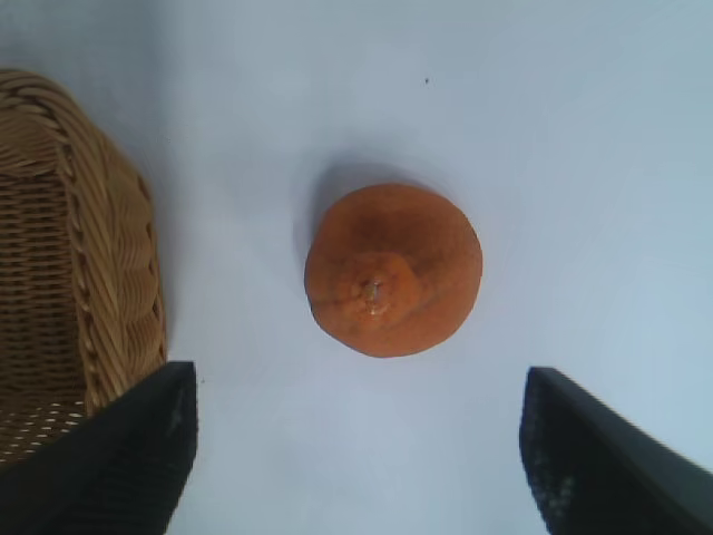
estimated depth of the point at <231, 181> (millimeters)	310
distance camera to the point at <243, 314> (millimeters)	314
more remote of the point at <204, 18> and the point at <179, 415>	point at <204, 18>
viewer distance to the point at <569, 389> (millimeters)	107
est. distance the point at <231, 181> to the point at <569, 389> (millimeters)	239
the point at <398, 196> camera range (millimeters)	280
